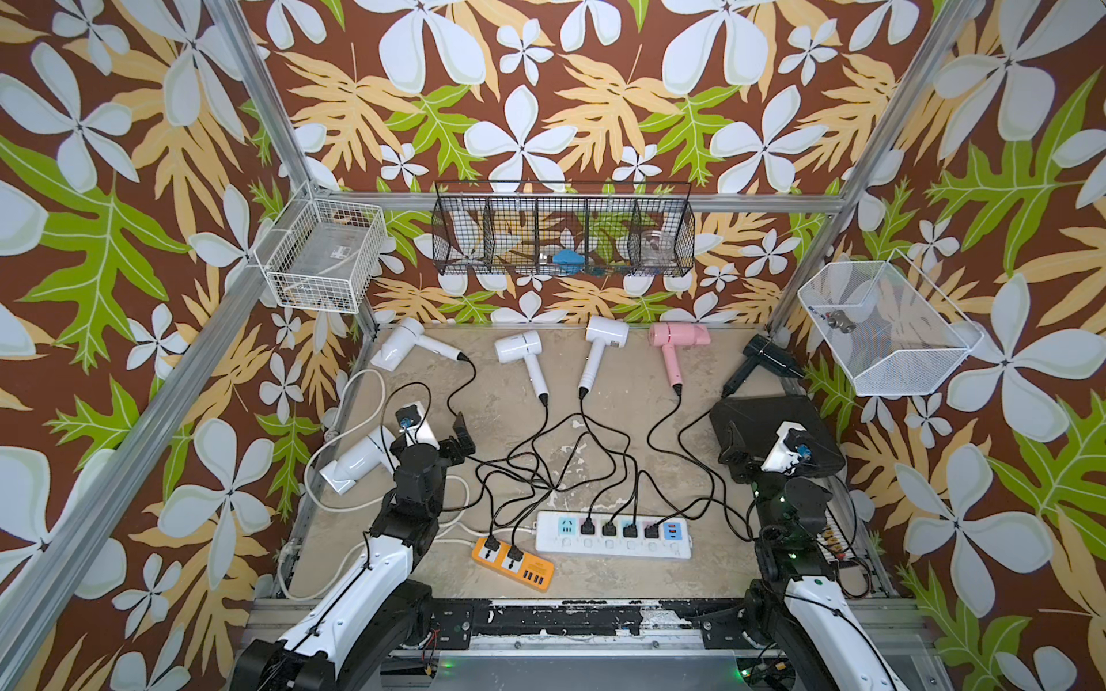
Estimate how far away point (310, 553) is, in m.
0.85
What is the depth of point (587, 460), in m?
0.97
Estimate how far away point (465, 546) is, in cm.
83.7
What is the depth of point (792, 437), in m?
0.67
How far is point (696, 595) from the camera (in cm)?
79.3
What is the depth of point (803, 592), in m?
0.57
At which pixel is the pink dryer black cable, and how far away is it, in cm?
(630, 531), 81.4 cm
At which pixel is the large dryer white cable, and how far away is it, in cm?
(311, 496), 91.8 cm
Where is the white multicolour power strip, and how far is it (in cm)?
(557, 531), 83.8 cm
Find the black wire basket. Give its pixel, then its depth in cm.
(489, 228), 98.3 cm
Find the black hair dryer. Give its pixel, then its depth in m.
(772, 356), 1.115 m
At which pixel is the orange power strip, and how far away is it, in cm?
(528, 570), 79.2 cm
